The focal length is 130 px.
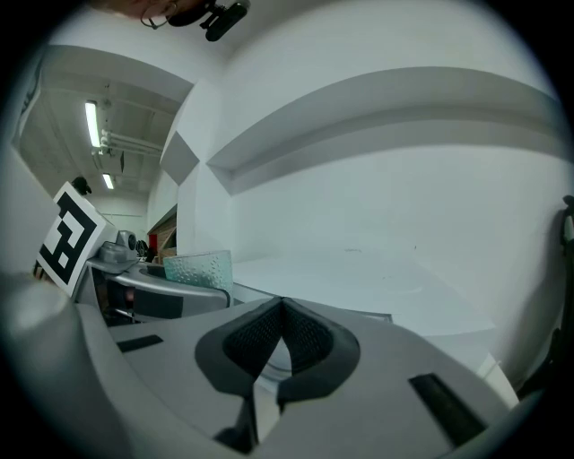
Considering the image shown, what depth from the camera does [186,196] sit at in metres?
0.651

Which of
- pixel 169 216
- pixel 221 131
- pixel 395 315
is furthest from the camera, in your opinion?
pixel 169 216

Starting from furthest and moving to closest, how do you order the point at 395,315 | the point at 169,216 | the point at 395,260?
the point at 169,216 > the point at 395,260 > the point at 395,315

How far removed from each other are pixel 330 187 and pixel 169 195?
158.4cm

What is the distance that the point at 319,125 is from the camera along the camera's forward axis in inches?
16.28

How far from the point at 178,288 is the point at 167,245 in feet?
3.640

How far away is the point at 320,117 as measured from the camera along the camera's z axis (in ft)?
1.226

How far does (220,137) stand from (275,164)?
29.4 centimetres

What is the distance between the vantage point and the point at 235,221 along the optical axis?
0.665m

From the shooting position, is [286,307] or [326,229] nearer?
[286,307]

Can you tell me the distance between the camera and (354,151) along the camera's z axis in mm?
369

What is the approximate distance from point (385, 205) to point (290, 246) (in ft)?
1.088

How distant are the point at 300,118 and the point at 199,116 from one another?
59.8 centimetres

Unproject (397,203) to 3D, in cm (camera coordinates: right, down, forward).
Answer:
(30.1, -7.1, 30.7)

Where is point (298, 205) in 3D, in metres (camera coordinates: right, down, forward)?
(0.038, -0.083, 0.473)

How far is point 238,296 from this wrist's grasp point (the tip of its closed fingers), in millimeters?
136

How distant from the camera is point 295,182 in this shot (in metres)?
0.482

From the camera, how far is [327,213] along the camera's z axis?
1.364 feet

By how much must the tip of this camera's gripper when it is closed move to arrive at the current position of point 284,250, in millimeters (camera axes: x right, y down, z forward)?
(-3, 27, 392)

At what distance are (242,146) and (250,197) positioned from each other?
0.746 ft

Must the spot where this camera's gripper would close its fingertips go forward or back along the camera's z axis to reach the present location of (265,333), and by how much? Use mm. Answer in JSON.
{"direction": "back", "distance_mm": 26}

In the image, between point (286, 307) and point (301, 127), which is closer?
point (286, 307)

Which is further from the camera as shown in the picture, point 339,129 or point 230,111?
point 230,111

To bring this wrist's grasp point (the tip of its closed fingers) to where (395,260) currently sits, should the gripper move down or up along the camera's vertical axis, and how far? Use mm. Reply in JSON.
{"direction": "down", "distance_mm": 32}

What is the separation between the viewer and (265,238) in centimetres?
55.3

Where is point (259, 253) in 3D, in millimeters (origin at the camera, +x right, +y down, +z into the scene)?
(-118, 103, 566)

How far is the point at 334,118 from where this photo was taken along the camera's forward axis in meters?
0.374
